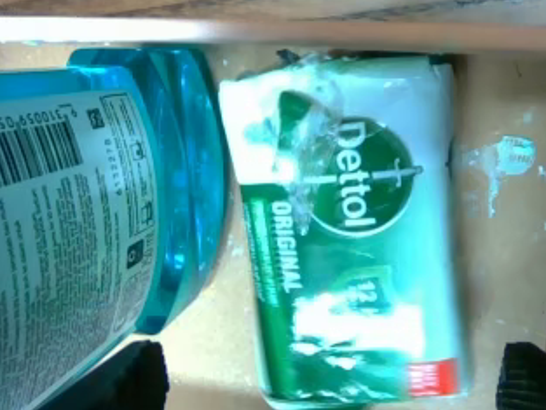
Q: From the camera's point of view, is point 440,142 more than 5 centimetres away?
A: Yep
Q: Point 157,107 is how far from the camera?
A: 13.5 centimetres
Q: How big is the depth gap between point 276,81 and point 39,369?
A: 2.8 centimetres
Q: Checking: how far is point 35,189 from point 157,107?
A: 4.4 centimetres
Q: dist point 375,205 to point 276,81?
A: 3.7 centimetres
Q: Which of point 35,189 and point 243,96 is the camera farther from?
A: Point 243,96
